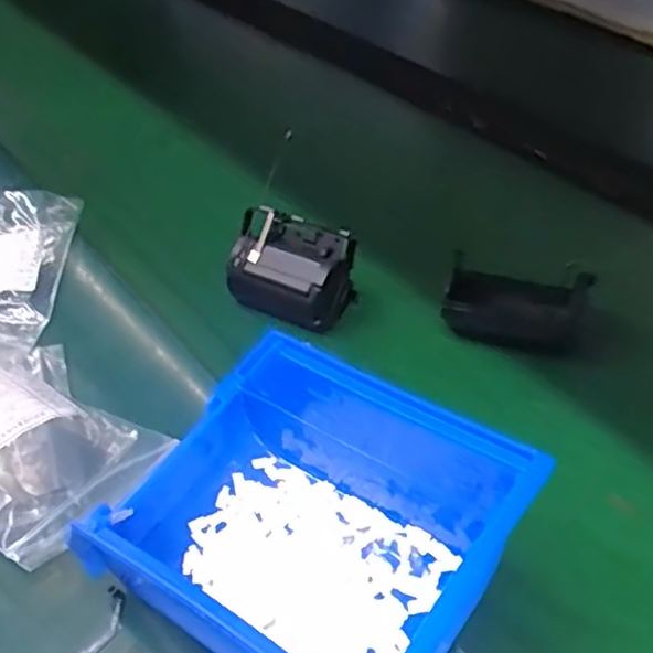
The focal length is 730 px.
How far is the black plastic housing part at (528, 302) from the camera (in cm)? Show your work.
Endpoints: (444, 293), (583, 316)
Actual size ≈ 7.6 cm
Size in pixels = √((583 - 444)² + (316 - 293)²) = 141 px
Depth = focal length × actual size / size in pixels = 730 × 7.6 / 141 = 39.3 cm
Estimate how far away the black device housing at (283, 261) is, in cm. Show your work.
Endpoints: (229, 256), (357, 296)
Actual size ≈ 7.7 cm
Size in pixels = √((357 - 229)² + (296 - 256)²) = 134 px
Depth = focal length × actual size / size in pixels = 730 × 7.7 / 134 = 41.9 cm
